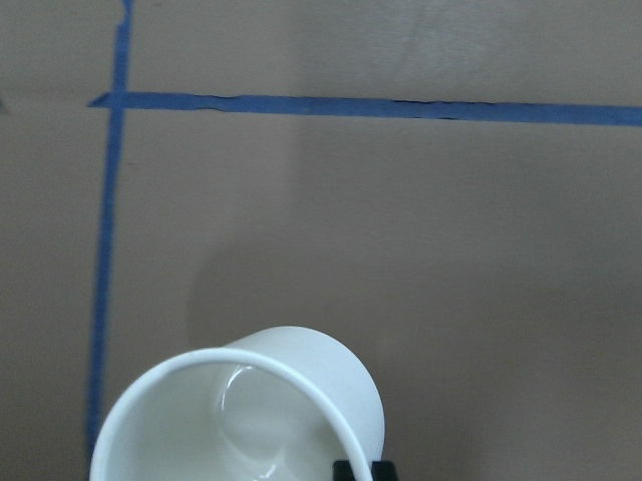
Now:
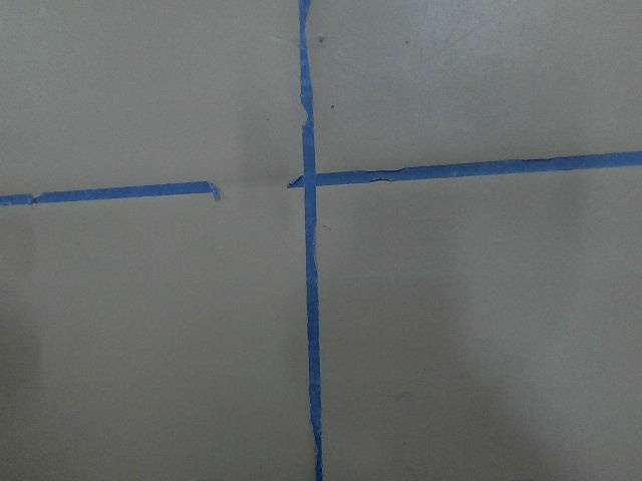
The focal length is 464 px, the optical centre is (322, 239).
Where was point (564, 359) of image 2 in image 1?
[416, 371]
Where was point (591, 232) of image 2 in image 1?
[468, 205]
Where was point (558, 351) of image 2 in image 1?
[410, 360]
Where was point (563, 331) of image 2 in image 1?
[419, 333]
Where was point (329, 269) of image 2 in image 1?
[129, 222]
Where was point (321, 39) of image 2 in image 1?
out of view
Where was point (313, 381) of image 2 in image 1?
[90, 373]
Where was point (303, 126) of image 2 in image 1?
[118, 27]
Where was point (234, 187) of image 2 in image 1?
[19, 100]
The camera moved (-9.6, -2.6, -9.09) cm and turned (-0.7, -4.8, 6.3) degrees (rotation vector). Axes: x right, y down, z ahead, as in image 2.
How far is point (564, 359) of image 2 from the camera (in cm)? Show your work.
In image 1: (416, 371)
Lens distortion: small
With the camera's turn undone = (416, 371) rotated by (0.7, 4.8, -6.3) degrees = (471, 354)
Disparity in x = 471 - 564 = -93 px
Pixels from centre = 471 - 322 = 149 px
Depth = (focal length * move right - pixels from centre * move ahead) / disparity = (464 * (-9.6) - 149 * (-9.09)) / (-93) = (-4454.4 - (-1354.41)) / (-93) = -3099.99 / (-93) = 33.3 cm
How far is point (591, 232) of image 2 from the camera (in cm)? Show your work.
In image 1: (468, 205)
Lens distortion: small
With the camera's turn undone = (468, 205) rotated by (0.7, 4.8, -6.3) degrees = (507, 180)
Disparity in x = 507 - 591 = -84 px
Pixels from centre = 507 - 322 = 185 px
Depth = (focal length * move right - pixels from centre * move ahead) / disparity = (464 * (-9.6) - 185 * (-9.09)) / (-84) = (-4454.4 - (-1681.65)) / (-84) = -2772.75 / (-84) = 33.0 cm
